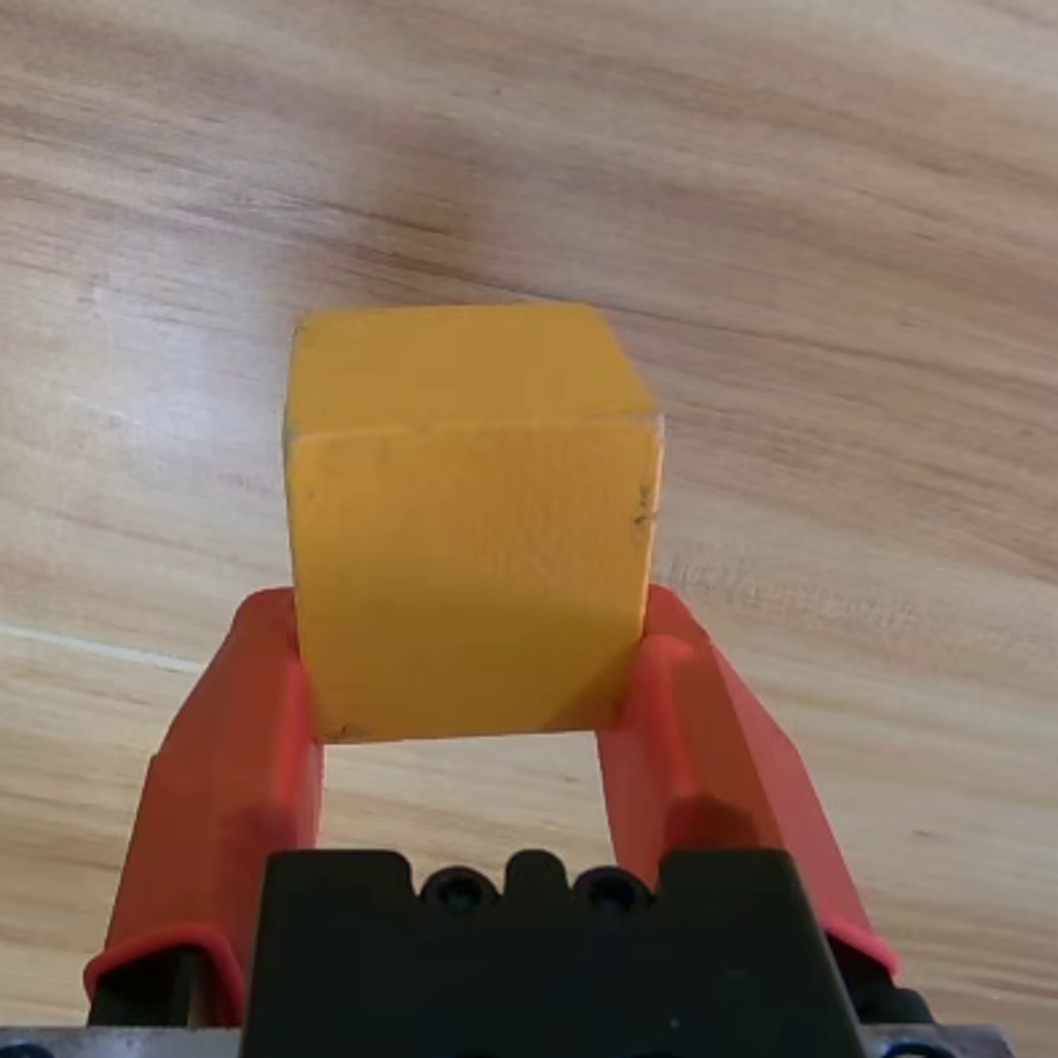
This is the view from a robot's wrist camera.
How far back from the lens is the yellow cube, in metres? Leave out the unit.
0.111

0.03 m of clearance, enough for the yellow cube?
Nope.

